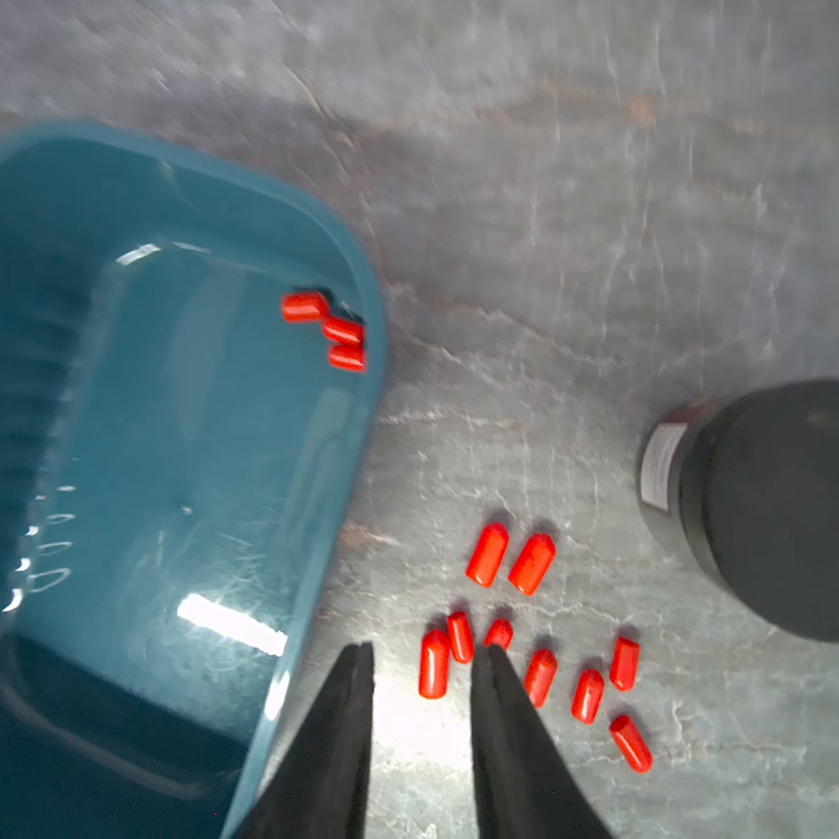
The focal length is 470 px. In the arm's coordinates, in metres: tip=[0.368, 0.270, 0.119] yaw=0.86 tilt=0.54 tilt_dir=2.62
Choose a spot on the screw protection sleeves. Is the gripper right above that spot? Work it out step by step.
Screw protection sleeves: pixel (487, 553)
Spot straight below the gripper: (447, 553)
Error right in the picture ≈ 0.016 m
Error up in the picture ≈ 0.002 m
Picture right, in the arm's axes = (cos(yaw), sin(yaw)) = (cos(0.86), sin(0.86)) = (0.652, 0.758)
Picture up, in the arm's axes = (-sin(yaw), cos(yaw)) = (-0.758, 0.652)
Move = error right · picture right + error up · picture up = 0.016 · (0.652, 0.758) + 0.002 · (-0.758, 0.652) = (0.009, 0.013) m
Target = tip + move = (0.368, 0.270) + (0.009, 0.013) = (0.377, 0.283) m
Distance to move = √(0.009² + 0.013²) = 0.016 m
Lined up (within 0.02 m)? 0.016 < 0.02, so yes
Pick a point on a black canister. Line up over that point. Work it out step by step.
Black canister: pixel (832, 508)
Spot straight below the gripper: (447, 553)
Error right in the picture ≈ 0.110 m
Error up in the picture ≈ 0.027 m
Picture right, in the arm's axes = (cos(yaw), sin(yaw)) = (cos(0.86), sin(0.86)) = (0.652, 0.758)
Picture up, in the arm's axes = (-sin(yaw), cos(yaw)) = (-0.758, 0.652)
Move = error right · picture right + error up · picture up = 0.110 · (0.652, 0.758) + 0.027 · (-0.758, 0.652) = (0.051, 0.101) m
Target = tip + move = (0.368, 0.270) + (0.051, 0.101) = (0.419, 0.371) m
Distance to move = √(0.051² + 0.101²) = 0.113 m
Lined up already (within 0.02 m)? 0.113 ≥ 0.02, so no
